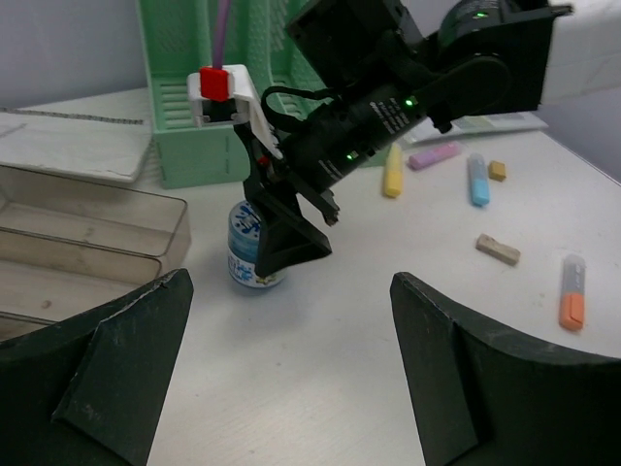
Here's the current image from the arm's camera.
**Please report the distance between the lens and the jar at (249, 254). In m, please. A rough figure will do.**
0.37 meters.

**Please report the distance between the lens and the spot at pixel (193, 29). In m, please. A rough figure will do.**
0.59 meters.

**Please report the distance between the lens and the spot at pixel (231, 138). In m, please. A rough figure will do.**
0.46 meters.

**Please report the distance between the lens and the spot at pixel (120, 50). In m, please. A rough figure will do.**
0.58 meters.

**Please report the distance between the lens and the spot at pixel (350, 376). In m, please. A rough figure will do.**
0.37 meters.

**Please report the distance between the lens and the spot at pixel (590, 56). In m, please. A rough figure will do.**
0.22 meters.

